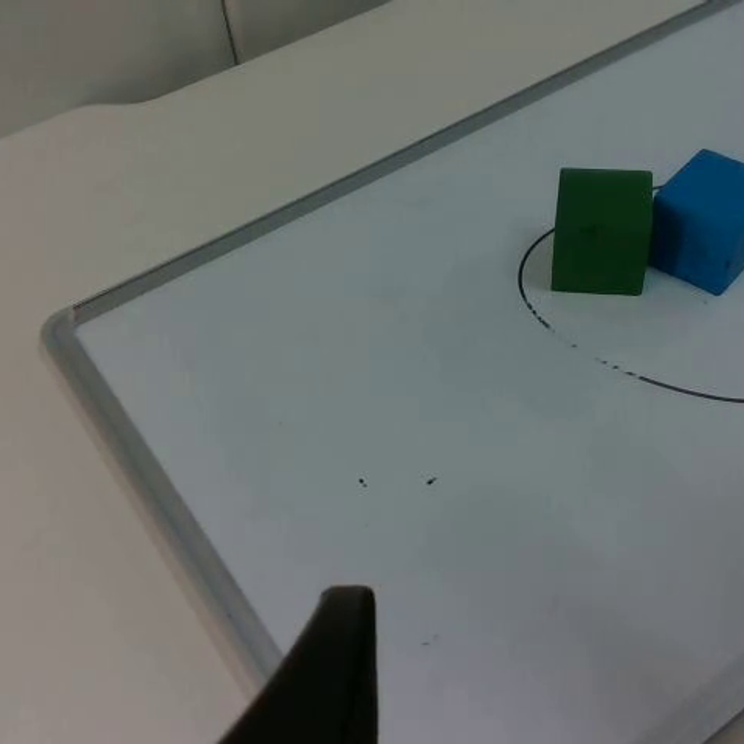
If I exchange the positions of the green cube at column 602, row 239 and the blue cube at column 715, row 208, which way does the green cube at column 602, row 239 travel in this photo, right or left?
right
Would a robot that believes the blue cube at column 715, row 208 is further right than the green cube at column 602, row 239 in this view be mistaken?
no
